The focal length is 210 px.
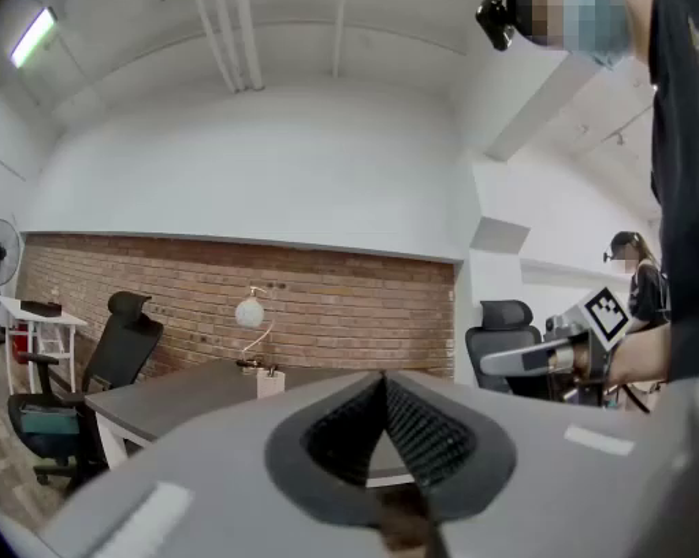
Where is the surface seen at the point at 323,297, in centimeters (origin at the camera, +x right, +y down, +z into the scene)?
(-14.8, 10.5, 117.6)

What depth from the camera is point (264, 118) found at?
1258mm

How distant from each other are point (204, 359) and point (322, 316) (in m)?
0.748

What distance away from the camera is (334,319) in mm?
1155

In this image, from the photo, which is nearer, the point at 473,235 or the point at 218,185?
the point at 473,235

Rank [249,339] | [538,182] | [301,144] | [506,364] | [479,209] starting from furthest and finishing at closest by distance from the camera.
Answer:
[538,182] → [301,144] → [249,339] → [479,209] → [506,364]

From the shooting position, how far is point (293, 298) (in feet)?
3.827

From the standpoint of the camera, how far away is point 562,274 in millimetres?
1239

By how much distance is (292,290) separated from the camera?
1.175 meters

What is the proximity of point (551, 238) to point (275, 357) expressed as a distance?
7.359 feet

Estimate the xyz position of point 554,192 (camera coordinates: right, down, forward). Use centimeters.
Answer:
(200.0, -86.9, 135.0)

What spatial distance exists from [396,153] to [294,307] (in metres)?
1.190

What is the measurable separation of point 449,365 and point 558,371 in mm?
1138

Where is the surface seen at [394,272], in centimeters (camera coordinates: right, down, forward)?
(27.3, -3.7, 122.6)

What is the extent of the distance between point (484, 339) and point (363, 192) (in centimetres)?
105.8

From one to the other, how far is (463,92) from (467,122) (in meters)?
0.371

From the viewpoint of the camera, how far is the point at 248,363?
924 mm

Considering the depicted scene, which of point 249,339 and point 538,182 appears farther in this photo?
point 538,182

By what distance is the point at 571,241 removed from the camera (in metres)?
1.246

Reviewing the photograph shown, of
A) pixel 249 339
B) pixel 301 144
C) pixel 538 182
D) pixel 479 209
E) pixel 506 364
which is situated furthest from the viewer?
pixel 538 182

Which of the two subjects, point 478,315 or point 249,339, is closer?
point 478,315

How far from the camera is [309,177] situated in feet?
3.859

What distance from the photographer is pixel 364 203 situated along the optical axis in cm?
115.9
